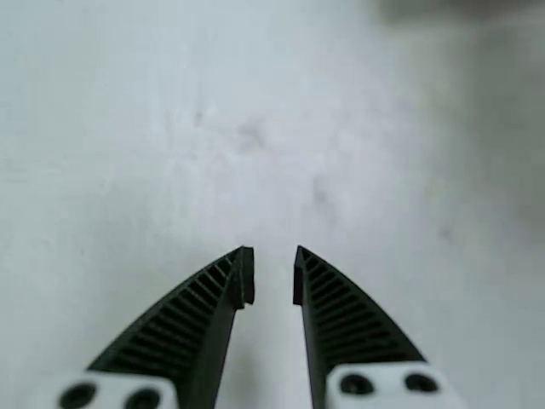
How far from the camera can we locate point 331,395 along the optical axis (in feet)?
0.227

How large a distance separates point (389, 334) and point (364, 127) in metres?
0.121

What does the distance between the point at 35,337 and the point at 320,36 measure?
215mm

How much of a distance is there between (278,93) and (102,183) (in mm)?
108

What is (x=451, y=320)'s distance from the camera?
150 millimetres

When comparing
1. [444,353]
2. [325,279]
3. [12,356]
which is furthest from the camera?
[12,356]

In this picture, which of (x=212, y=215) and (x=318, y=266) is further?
(x=212, y=215)

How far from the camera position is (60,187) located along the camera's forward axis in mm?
219

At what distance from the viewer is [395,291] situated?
158 millimetres

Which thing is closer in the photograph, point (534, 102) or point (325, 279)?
point (325, 279)

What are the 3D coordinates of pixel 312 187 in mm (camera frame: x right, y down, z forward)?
(19, -8, 183)

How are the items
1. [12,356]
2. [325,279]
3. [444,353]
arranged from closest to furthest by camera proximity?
[325,279]
[444,353]
[12,356]

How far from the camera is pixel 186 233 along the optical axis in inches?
7.49

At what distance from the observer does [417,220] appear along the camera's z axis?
0.166 meters

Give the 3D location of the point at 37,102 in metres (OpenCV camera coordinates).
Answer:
(-0.152, -0.065, 0.248)

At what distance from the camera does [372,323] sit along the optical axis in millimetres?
93

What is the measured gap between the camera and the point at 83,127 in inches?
9.11

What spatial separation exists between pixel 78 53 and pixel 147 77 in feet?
0.203

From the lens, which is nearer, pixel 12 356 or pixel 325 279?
pixel 325 279

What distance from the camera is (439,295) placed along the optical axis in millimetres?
154

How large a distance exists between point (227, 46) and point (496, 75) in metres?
0.143

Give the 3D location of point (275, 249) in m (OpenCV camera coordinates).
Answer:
(0.001, 0.021, 0.177)

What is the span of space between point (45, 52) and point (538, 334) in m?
0.319
